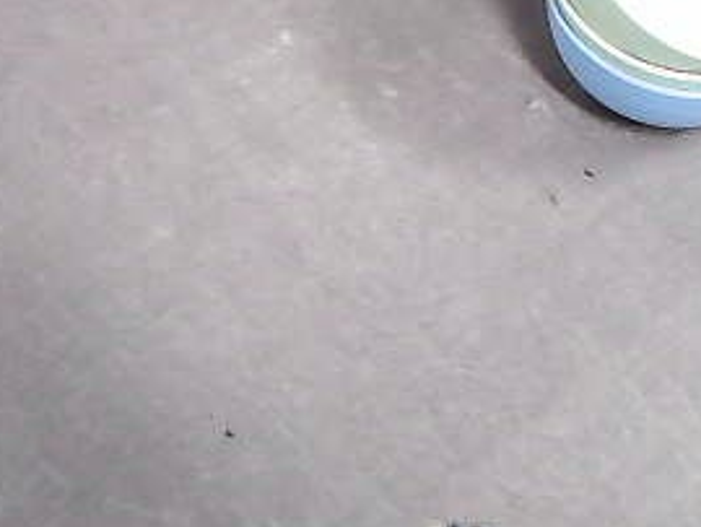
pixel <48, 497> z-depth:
49 centimetres.
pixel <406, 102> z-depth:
60 centimetres.
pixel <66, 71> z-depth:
61 centimetres.
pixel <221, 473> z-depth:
50 centimetres.
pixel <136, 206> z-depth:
57 centimetres.
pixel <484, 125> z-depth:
60 centimetres.
